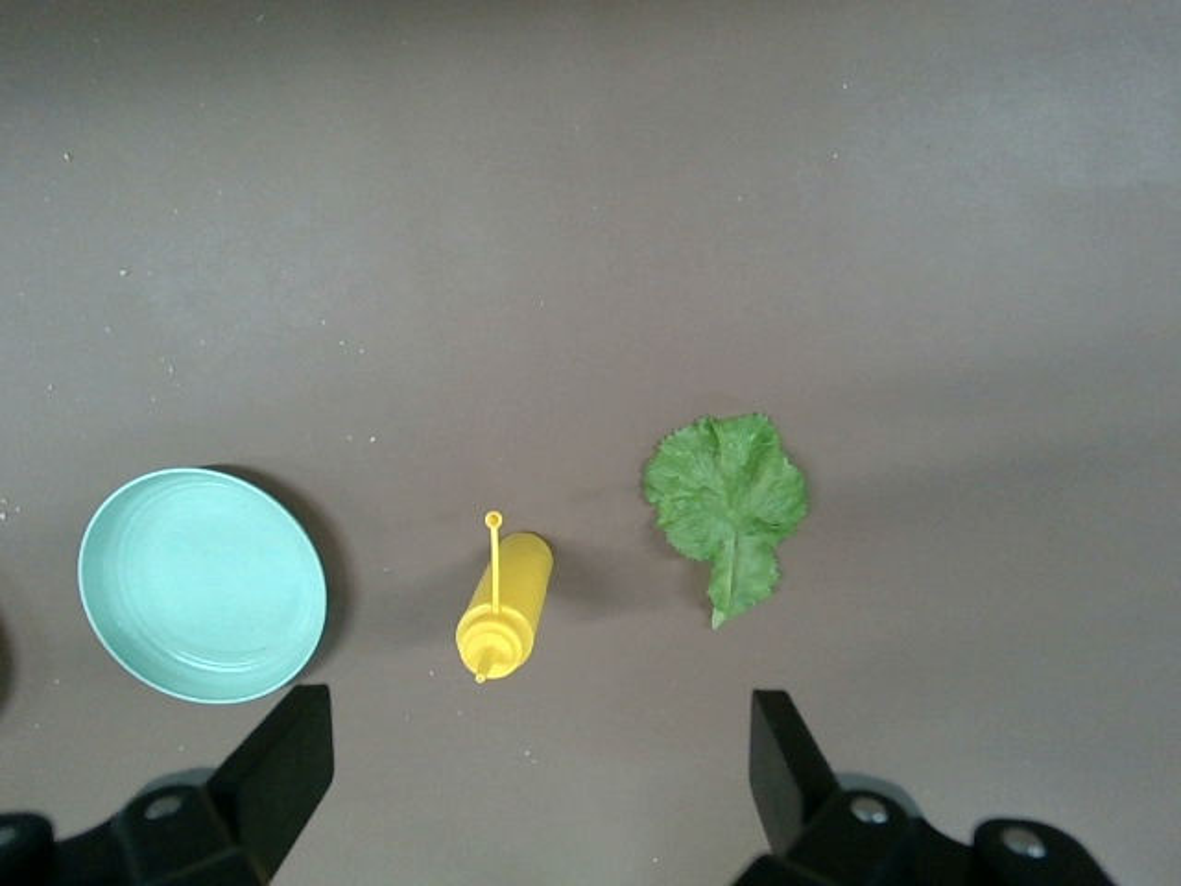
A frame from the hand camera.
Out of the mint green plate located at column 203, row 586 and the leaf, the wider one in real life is the mint green plate.
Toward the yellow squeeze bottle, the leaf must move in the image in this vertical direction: down.
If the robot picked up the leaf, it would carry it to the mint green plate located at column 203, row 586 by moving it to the left in the frame.
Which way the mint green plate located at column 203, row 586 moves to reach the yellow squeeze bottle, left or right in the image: right.
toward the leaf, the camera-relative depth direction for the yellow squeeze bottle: farther
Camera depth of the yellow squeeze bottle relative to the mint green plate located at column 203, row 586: closer.
